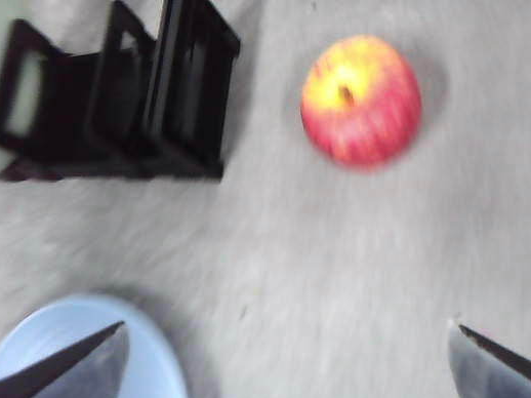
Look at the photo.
> Looking at the apple, how wide is it, in inches? Number only.
3.0
